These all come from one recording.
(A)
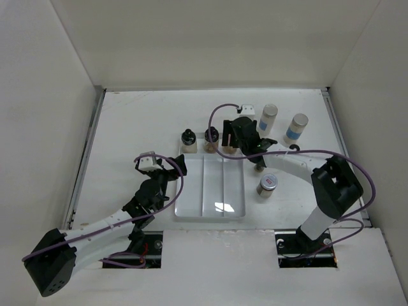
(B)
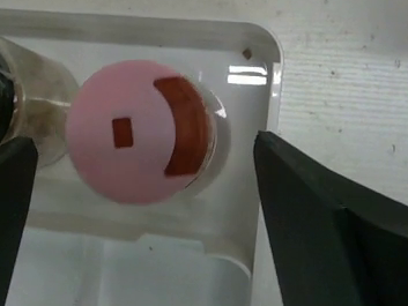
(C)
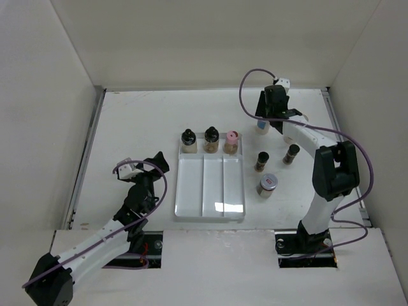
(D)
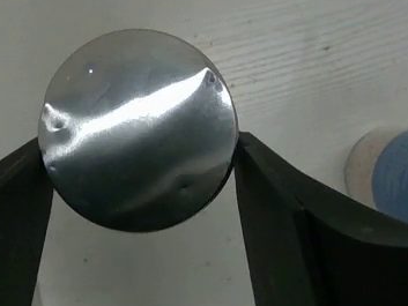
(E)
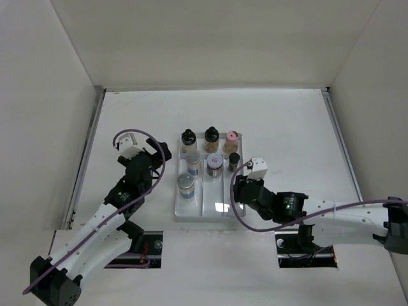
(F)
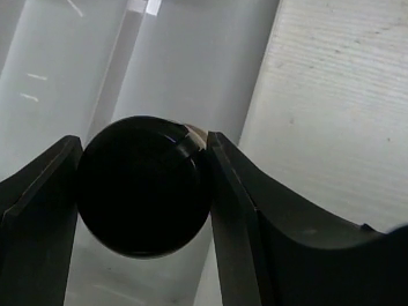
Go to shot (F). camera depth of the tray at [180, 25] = 0.276 meters.
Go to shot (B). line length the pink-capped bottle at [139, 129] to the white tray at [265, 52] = 0.113 meters.
